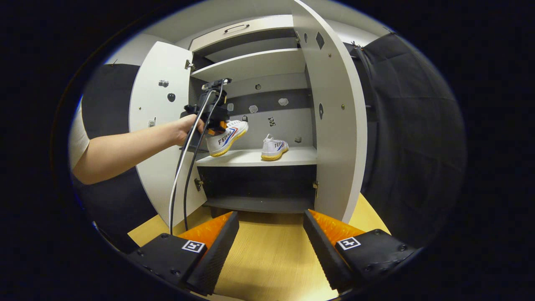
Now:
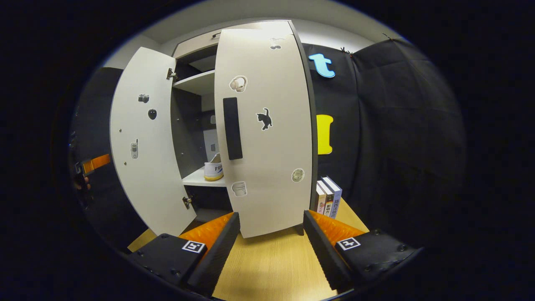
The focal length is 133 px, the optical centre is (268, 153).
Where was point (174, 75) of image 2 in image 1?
[192, 65]
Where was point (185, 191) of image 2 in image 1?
[198, 173]
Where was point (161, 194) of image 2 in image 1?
[172, 172]
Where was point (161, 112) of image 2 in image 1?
[179, 96]
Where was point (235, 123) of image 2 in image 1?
moved
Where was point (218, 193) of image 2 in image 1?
[233, 180]
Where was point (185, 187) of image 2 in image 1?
[198, 168]
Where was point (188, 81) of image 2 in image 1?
[204, 71]
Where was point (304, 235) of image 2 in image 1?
hidden
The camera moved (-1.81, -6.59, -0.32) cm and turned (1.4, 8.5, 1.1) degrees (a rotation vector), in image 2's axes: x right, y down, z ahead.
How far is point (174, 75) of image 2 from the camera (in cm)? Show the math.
In image 1: (192, 65)
Lens distortion: too large to triangulate
Depth by eye ≈ 33.5 cm
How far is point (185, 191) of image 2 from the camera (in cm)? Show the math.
In image 1: (198, 173)
Lens distortion: too large to triangulate
Depth by eye ≈ 44.9 cm
